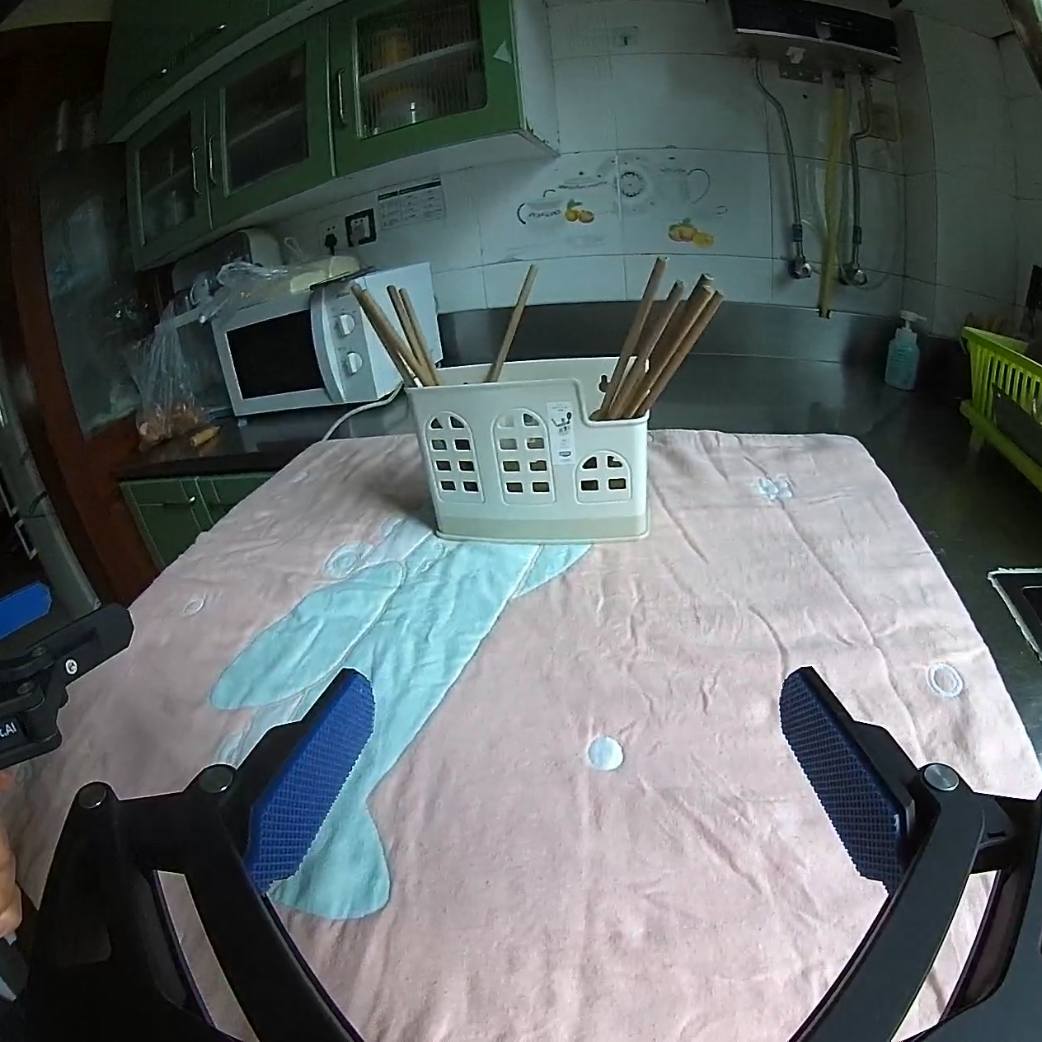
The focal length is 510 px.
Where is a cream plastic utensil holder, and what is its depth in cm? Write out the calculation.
Location: (517, 463)
Opposite edges: (423, 458), (646, 446)
Size in the image = sqrt((646 - 423)**2 + (458 - 446)**2) = 223 px
Physical size ~ 18.7 cm
Depth = focal length * physical size / size in the image = 510 * 18.7 / 223 = 42.8 cm
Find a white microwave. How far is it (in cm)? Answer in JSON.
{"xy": [288, 351], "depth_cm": 86.3}
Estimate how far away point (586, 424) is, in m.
0.38
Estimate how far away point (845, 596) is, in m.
0.34
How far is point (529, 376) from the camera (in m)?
0.42
